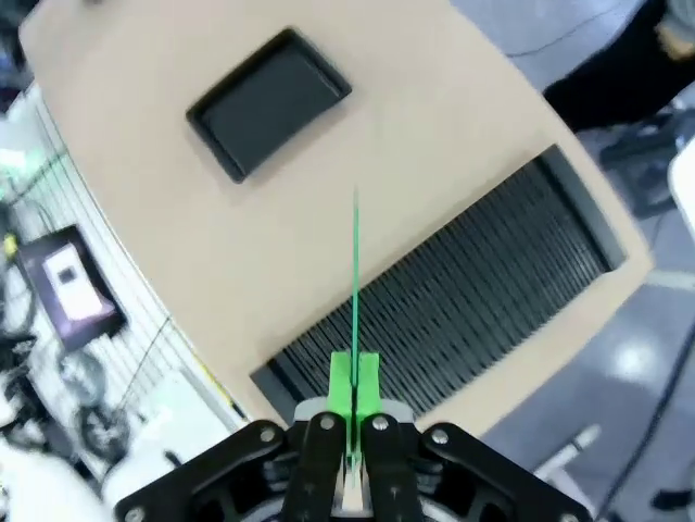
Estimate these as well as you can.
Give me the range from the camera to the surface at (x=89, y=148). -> I'd say 51.8 cm.
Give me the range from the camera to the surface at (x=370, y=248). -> I'd say 49.3 cm.
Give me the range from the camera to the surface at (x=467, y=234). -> I'd say 46.0 cm.
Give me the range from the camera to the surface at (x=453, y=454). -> I'd say 9.1 cm.
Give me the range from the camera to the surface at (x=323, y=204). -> I'd say 49.5 cm.
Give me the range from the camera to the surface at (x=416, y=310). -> I'd say 47.1 cm.
